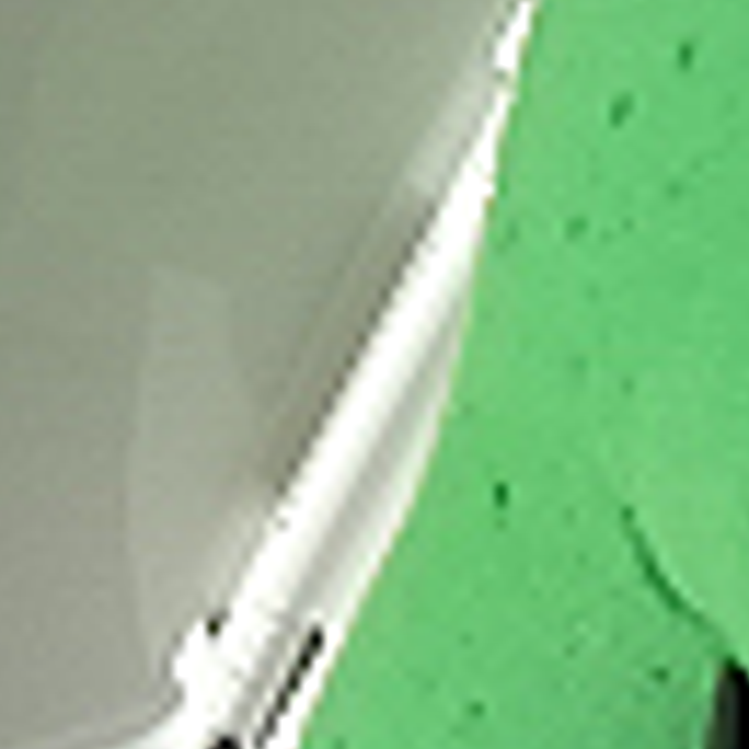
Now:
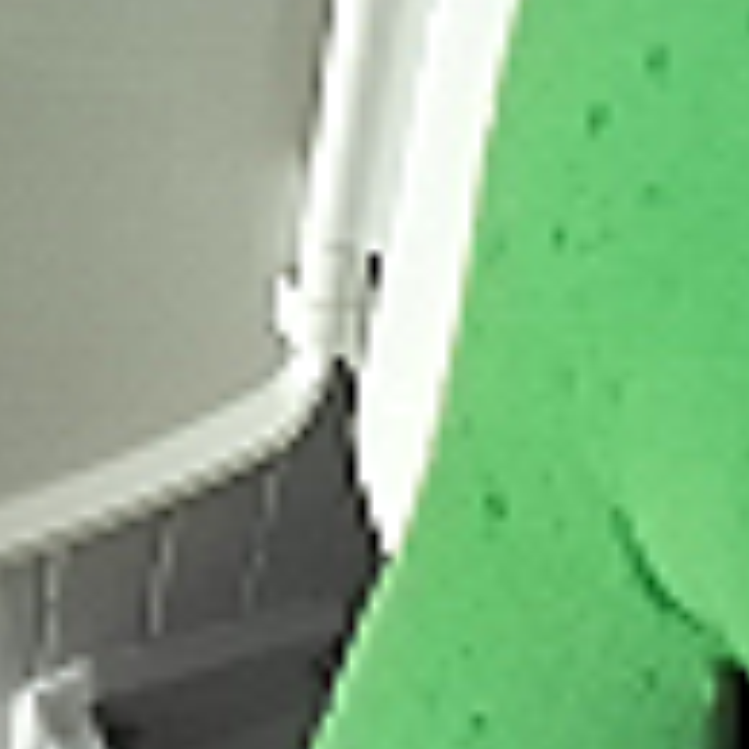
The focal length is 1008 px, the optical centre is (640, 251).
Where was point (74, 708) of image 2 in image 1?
out of view
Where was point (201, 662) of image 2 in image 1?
out of view
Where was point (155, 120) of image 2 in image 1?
[126, 436]
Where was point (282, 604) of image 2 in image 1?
out of view
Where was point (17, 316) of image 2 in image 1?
out of view
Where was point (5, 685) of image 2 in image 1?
out of view
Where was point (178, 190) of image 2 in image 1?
[123, 512]
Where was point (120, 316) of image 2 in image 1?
out of view
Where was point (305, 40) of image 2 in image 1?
[324, 378]
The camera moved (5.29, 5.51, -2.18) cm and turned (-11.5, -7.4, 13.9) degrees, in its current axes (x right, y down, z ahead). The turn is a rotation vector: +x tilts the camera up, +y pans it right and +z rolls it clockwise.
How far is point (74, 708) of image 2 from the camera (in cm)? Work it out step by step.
In image 1: out of view, so can't triangulate
Estimated depth: about 75.5 cm
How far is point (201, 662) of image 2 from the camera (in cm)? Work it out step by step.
In image 1: out of view, so can't triangulate
Estimated depth: about 83.2 cm
